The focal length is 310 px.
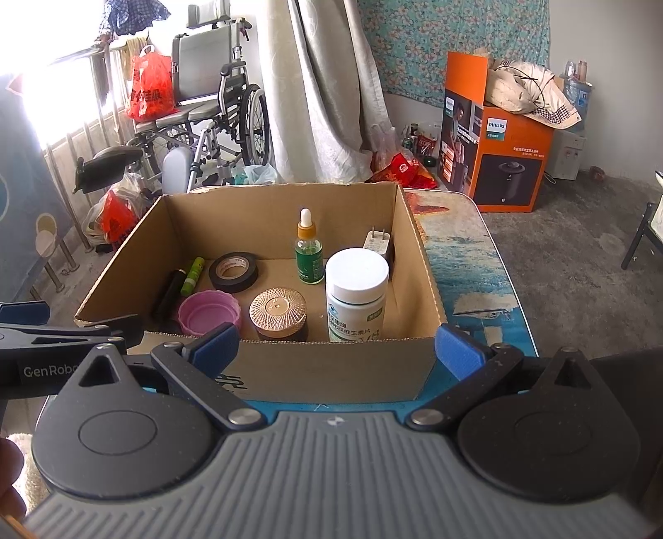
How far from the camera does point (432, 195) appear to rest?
0.593 m

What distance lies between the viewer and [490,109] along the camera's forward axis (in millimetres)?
1120

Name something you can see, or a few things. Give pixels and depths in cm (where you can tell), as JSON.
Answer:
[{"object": "tape roll", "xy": [232, 272], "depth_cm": 42.2}, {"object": "white charger", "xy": [376, 245]}, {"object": "white bottle", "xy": [356, 295], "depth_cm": 25.7}, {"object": "dropper bottle", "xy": [308, 254], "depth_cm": 38.2}]

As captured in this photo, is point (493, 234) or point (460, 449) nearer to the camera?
point (460, 449)

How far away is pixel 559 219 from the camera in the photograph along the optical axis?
1.415m

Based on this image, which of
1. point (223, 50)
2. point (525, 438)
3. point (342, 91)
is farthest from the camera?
point (223, 50)

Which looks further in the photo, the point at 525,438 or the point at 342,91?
the point at 342,91

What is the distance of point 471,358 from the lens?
0.314 feet

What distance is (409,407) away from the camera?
274 millimetres

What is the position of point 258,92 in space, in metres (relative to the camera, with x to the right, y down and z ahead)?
(-0.421, -0.880, 1.509)

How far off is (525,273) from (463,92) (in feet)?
2.920

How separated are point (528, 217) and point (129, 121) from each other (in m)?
2.487

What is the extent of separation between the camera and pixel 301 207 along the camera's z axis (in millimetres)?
399

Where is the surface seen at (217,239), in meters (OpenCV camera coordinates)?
(-0.170, -0.020, 0.426)

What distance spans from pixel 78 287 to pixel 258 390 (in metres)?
1.437

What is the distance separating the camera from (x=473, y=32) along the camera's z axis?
146.1cm

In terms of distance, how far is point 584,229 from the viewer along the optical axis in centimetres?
134.2

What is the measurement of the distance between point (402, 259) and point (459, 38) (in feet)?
6.278
